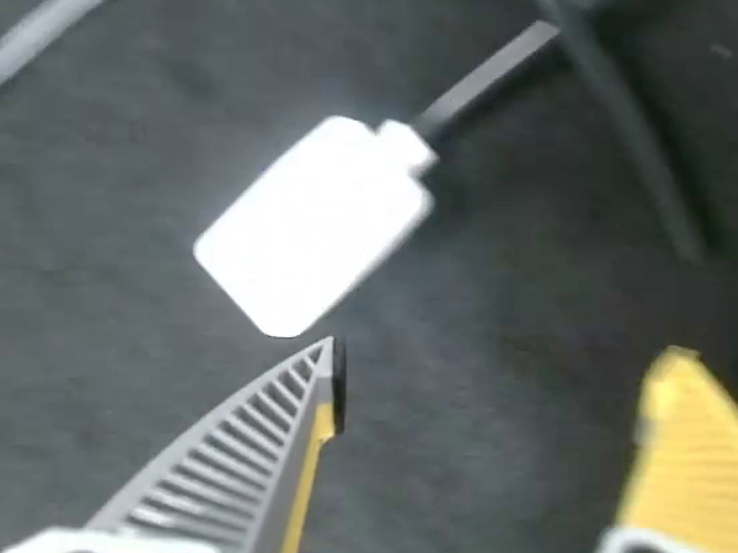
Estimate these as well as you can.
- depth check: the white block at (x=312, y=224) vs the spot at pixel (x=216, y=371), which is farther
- the spot at pixel (x=216, y=371)
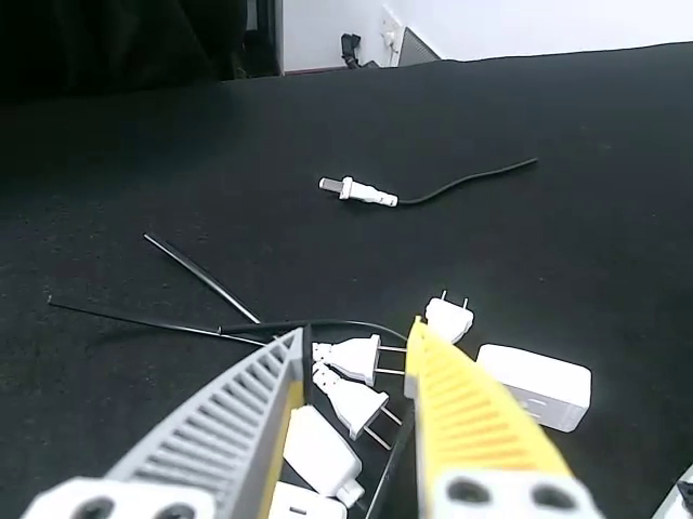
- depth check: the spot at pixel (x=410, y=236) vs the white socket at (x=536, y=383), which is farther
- the spot at pixel (x=410, y=236)
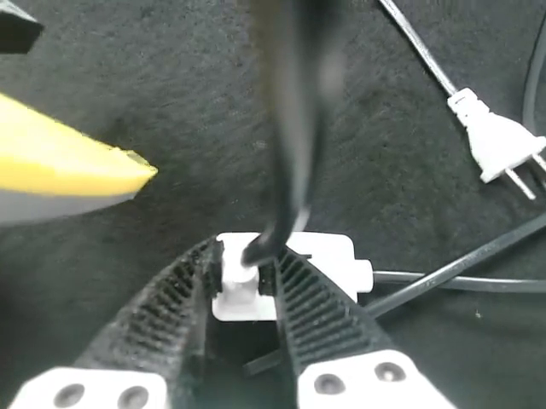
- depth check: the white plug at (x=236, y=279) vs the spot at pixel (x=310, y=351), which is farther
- the white plug at (x=236, y=279)
